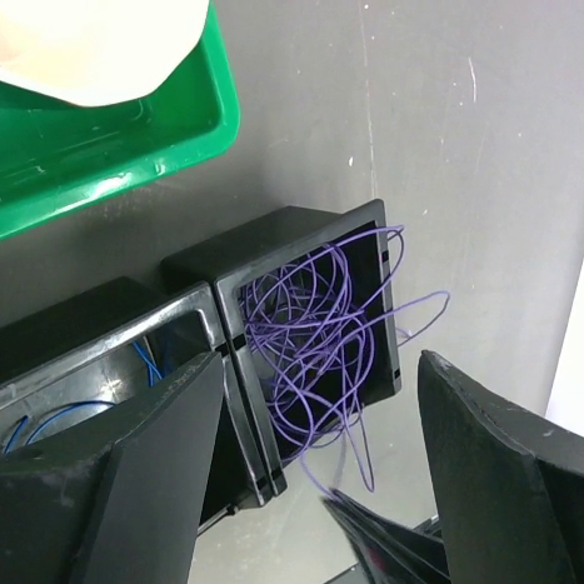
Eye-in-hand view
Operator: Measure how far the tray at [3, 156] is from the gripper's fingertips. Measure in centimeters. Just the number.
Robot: 17.6
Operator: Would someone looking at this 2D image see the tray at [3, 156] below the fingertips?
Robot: no
